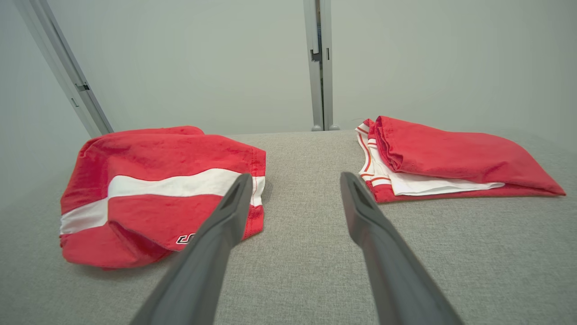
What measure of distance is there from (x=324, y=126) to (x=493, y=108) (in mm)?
568

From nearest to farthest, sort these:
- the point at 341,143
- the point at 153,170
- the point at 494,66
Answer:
1. the point at 153,170
2. the point at 341,143
3. the point at 494,66

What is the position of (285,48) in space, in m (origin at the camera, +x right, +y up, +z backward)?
(-0.010, 0.381, -0.750)

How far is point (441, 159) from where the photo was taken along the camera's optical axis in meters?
0.283

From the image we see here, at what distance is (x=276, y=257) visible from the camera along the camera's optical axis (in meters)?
0.234

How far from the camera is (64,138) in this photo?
32.75 inches

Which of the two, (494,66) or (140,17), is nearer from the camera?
(494,66)

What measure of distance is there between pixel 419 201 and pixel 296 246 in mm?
160

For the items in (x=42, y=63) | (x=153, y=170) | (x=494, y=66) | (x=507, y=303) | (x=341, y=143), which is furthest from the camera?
(x=42, y=63)

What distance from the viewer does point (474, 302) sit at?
0.582ft

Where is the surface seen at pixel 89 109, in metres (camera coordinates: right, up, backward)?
(-0.881, 0.230, -0.956)

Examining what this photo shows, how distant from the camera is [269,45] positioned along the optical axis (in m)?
0.752

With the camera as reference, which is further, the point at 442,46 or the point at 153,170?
the point at 442,46

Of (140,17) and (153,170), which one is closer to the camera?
(153,170)

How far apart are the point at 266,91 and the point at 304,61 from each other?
174 mm

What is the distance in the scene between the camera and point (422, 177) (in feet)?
0.923

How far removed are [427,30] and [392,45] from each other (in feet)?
0.333

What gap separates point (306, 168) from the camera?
0.362m

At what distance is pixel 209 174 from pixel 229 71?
0.671 meters

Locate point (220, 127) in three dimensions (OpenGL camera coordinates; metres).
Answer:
(-0.290, 0.148, -0.952)

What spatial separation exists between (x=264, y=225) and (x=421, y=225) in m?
0.178

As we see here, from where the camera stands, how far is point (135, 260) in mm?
225

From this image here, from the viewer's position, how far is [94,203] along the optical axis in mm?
275
